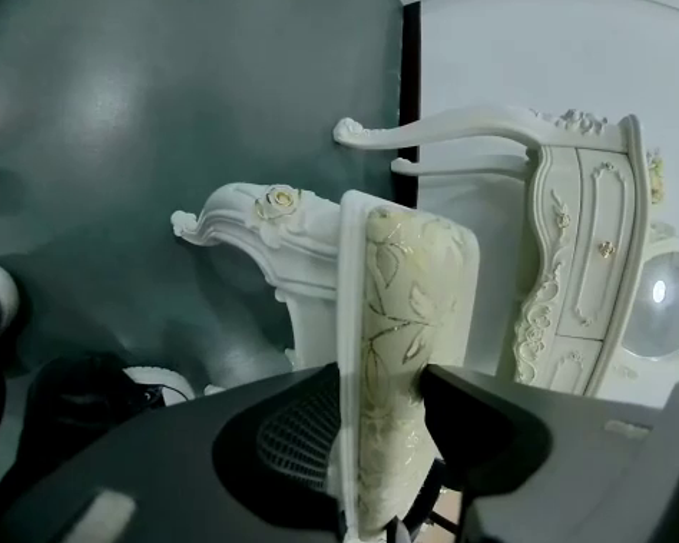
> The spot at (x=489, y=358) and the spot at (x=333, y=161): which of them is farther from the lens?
the spot at (x=489, y=358)
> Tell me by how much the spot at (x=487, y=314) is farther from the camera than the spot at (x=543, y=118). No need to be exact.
49 cm
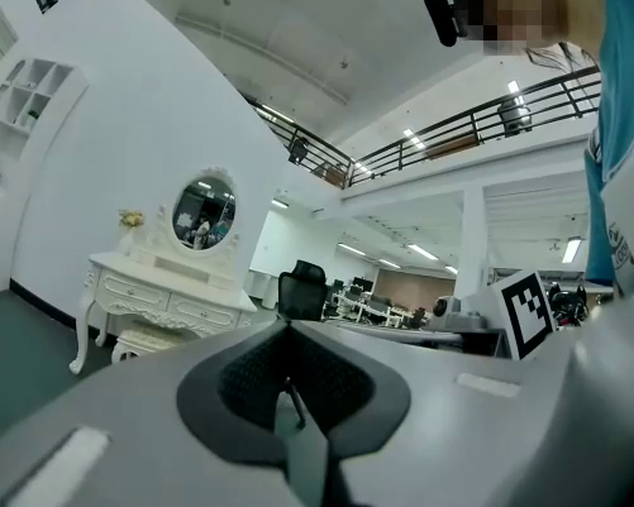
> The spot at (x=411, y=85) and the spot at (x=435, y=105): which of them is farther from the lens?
the spot at (x=435, y=105)
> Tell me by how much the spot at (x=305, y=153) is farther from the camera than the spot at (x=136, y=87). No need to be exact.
283 cm
